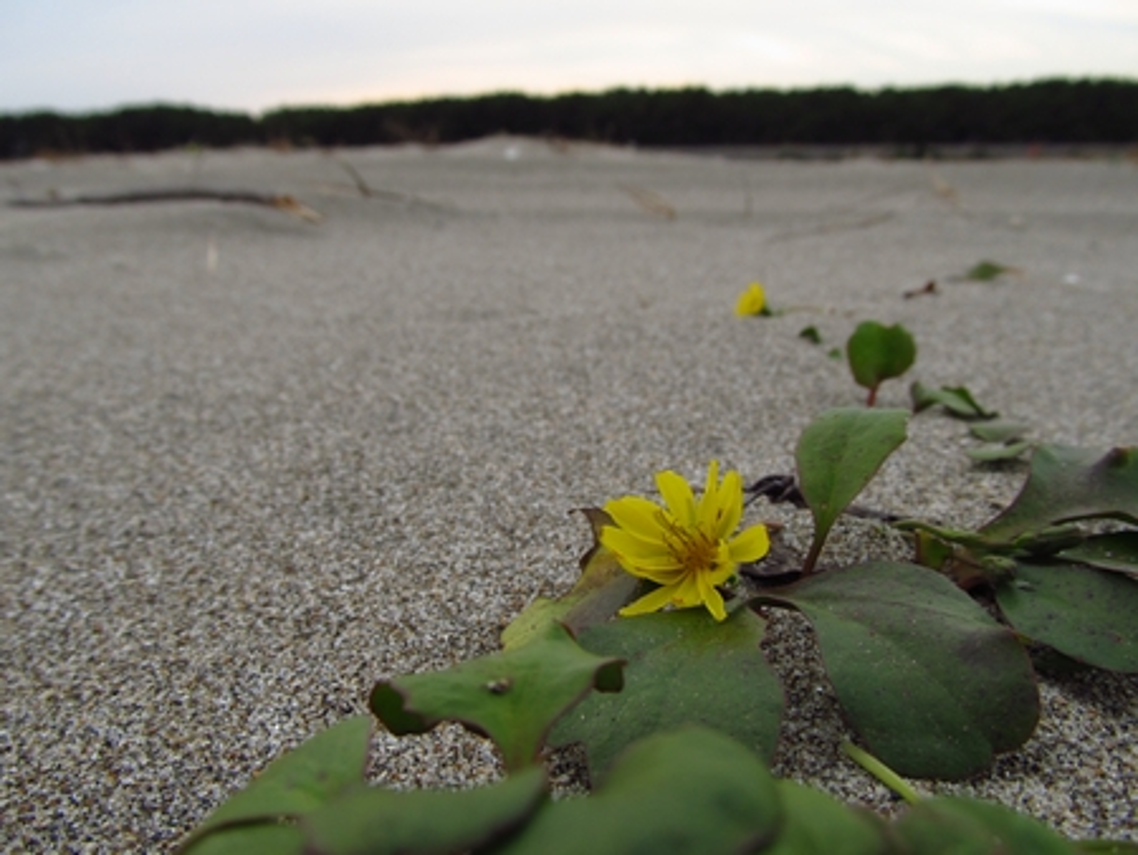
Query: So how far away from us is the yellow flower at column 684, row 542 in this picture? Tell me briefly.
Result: Looks like 0.230 m.
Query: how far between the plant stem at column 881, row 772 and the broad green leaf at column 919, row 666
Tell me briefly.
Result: Estimated: 0.020 m.
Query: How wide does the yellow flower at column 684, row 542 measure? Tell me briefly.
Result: roughly 0.028 m
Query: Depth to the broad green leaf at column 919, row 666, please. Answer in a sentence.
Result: Its depth is about 0.215 m.
